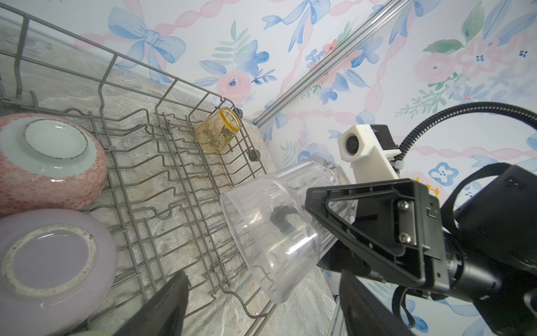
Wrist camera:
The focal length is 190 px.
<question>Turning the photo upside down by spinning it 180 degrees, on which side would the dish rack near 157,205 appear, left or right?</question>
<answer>right</answer>
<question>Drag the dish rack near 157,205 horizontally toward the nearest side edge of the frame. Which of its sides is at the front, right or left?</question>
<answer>left</answer>
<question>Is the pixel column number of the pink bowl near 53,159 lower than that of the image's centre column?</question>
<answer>yes</answer>
